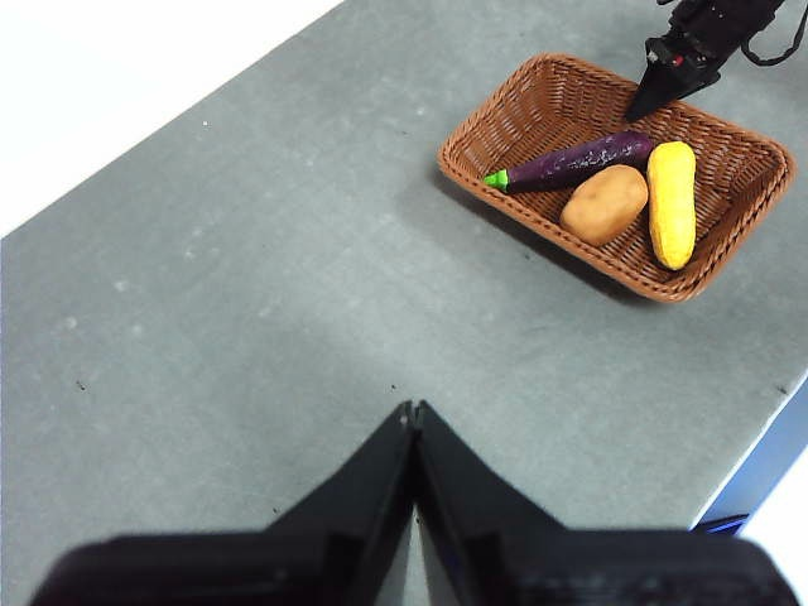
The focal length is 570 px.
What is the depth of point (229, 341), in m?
0.592
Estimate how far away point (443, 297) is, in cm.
57.5
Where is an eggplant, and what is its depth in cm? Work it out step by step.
Pixel: (568, 167)
Endpoints: (491, 185), (652, 145)
Apparent size = sqrt((652 - 491)^2 + (185 - 145)^2) = 166 px
True size: about 15.6 cm
Distance from the camera = focal length * true size / apparent size = 570 * 15.6 / 166 = 53.6 cm
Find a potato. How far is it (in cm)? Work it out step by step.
Pixel: (604, 205)
Endpoints: (575, 234), (638, 170)
Apparent size = sqrt((638 - 575)^2 + (234 - 170)^2) = 90 px
True size: about 8.2 cm
Distance from the camera = focal length * true size / apparent size = 570 * 8.2 / 90 = 51.9 cm
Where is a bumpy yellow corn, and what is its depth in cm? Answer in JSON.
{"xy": [672, 163], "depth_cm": 53.1}
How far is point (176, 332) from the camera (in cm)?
60.9
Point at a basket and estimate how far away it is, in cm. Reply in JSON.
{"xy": [559, 101], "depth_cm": 65.5}
